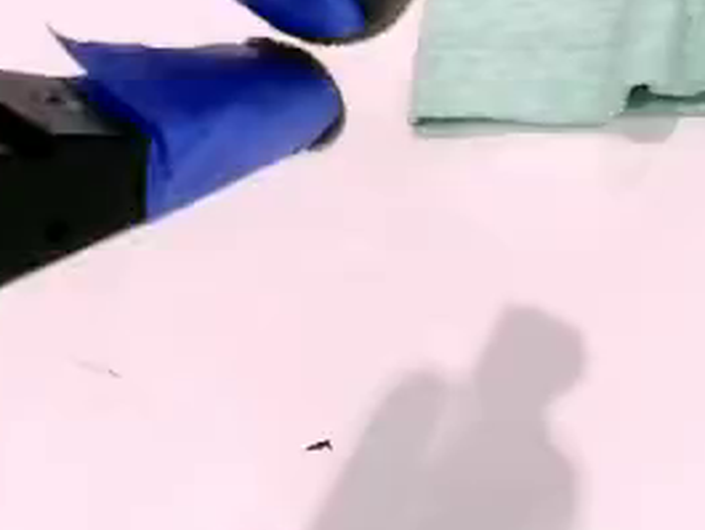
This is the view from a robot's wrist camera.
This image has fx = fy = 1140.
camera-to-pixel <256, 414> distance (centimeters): 21.9
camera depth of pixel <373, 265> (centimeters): 20.7
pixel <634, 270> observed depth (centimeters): 17.3
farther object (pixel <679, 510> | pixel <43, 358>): pixel <43, 358>
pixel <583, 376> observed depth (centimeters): 17.6
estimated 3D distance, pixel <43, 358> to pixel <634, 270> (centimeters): 14.4
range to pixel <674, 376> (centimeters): 16.7
